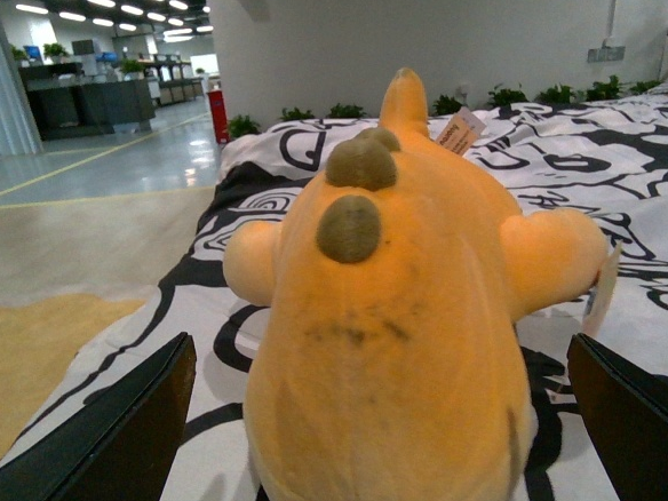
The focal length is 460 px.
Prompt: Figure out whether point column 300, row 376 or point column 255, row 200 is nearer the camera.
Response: Point column 300, row 376

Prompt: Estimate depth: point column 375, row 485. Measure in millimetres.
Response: About 113 mm

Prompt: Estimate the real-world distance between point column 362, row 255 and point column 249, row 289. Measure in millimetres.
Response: About 136 mm

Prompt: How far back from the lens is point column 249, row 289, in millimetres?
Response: About 245 mm

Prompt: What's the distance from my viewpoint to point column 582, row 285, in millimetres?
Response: About 203 mm

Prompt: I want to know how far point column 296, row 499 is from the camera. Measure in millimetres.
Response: About 122 mm

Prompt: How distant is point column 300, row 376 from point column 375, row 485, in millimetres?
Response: About 33 mm

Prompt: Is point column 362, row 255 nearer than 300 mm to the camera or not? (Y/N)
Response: Y

